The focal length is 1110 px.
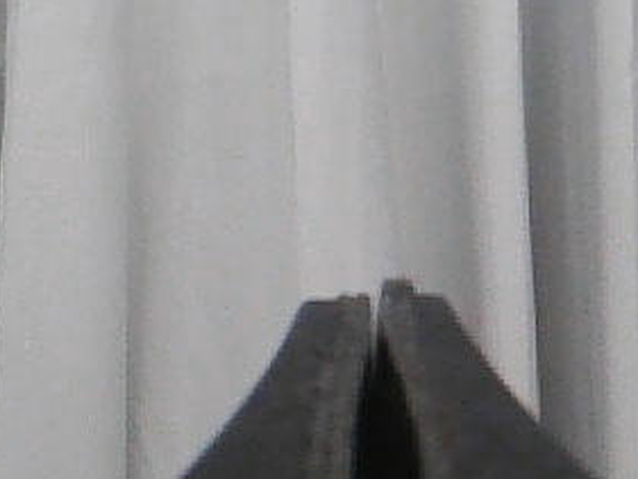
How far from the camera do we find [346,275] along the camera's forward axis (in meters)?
0.678

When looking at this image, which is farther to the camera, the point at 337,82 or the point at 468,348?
the point at 337,82

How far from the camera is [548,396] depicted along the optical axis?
2.362ft

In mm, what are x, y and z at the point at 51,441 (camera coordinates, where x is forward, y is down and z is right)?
(660, 113, -151)

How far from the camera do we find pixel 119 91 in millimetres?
694

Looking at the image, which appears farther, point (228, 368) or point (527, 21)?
point (527, 21)

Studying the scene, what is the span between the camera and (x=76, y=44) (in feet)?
2.254

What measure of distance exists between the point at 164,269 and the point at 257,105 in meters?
0.118

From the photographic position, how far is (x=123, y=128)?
0.695 m

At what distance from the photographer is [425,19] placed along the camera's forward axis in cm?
72.4

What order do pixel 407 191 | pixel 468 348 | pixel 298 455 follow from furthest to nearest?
pixel 407 191 → pixel 468 348 → pixel 298 455

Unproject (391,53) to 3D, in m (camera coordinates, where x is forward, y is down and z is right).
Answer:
(0.719, -0.121, 0.047)

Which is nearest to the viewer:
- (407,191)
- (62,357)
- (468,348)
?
(468,348)

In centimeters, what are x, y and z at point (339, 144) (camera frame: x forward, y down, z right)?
(68.6, -5.9, 1.3)

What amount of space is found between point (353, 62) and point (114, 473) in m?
0.280

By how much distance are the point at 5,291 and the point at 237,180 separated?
151 millimetres

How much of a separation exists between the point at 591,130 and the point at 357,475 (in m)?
0.652

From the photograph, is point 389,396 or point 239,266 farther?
point 239,266

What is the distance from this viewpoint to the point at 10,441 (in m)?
0.658

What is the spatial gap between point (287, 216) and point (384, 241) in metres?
0.064

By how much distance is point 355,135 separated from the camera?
689 mm

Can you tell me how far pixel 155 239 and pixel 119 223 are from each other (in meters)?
0.028

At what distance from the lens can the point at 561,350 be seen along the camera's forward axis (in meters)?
0.716
